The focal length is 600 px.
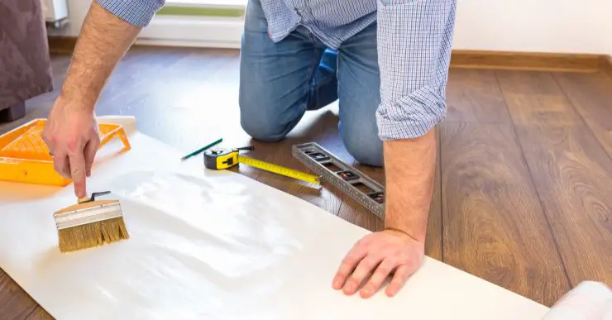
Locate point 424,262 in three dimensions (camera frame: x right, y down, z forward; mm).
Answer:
(209, 180, 1056)

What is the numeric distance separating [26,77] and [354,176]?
1.08 meters

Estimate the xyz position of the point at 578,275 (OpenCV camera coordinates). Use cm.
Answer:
(49, 21, 108)

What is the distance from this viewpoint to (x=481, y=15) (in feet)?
8.32

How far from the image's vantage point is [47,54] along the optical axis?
1.90m

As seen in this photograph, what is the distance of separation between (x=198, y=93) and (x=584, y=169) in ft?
4.17

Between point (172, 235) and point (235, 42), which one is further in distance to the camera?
point (235, 42)

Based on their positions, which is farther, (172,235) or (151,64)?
(151,64)

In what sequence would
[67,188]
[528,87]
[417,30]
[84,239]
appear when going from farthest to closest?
[528,87] → [67,188] → [84,239] → [417,30]

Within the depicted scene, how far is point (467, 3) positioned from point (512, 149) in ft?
3.46

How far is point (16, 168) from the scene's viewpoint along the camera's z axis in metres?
1.31

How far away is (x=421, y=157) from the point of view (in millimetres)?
969

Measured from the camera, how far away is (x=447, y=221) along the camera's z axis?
4.15 feet

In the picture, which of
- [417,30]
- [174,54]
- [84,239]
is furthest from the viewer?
[174,54]

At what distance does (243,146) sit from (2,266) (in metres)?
0.73

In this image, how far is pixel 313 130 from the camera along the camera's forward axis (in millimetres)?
1798

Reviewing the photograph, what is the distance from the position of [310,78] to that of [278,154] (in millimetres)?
271

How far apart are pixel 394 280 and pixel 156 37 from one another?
2227 mm

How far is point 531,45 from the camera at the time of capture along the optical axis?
2568mm

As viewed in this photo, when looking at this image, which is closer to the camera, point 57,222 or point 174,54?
point 57,222

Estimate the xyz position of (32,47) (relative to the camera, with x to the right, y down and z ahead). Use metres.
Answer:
(-0.83, -0.34, 1.82)

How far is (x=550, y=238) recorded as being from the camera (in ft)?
3.94

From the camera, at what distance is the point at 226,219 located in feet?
3.90
